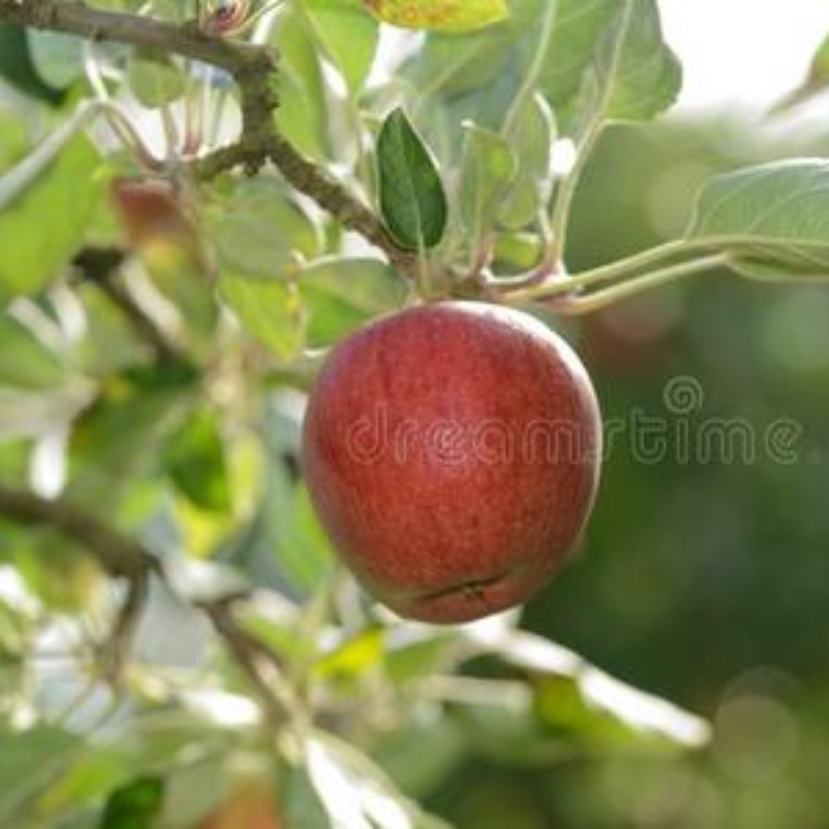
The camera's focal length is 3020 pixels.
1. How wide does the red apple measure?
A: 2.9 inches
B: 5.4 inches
A: 2.9 inches
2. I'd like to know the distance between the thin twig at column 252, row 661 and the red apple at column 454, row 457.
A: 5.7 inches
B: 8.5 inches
B: 8.5 inches
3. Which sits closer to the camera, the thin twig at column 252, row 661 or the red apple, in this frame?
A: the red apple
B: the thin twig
A: the red apple
